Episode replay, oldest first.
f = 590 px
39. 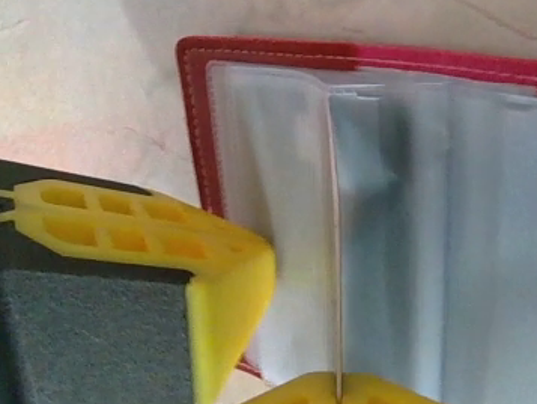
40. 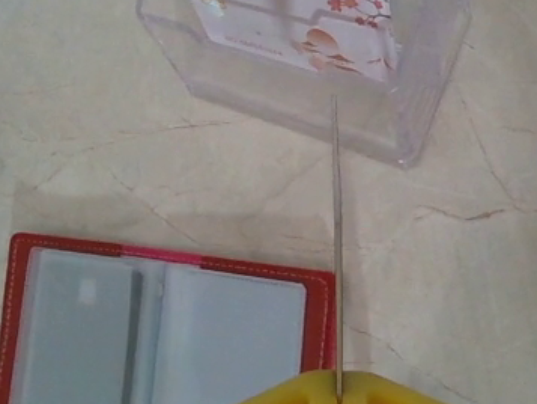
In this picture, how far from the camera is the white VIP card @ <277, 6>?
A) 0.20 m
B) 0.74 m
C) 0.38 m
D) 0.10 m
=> A
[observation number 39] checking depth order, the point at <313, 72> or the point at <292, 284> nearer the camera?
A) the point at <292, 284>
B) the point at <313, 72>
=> B
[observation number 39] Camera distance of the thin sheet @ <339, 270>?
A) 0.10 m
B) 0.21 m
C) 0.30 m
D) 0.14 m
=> D
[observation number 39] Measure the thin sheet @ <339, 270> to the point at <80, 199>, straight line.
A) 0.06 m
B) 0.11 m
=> A
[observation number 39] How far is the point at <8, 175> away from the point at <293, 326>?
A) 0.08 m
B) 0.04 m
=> A
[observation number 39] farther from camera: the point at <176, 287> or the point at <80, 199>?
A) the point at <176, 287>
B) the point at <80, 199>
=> B
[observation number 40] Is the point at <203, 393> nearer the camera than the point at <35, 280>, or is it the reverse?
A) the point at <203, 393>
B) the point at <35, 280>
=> A
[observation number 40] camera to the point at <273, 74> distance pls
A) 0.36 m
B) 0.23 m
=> B
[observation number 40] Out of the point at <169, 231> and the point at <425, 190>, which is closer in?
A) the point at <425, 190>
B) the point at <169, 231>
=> A
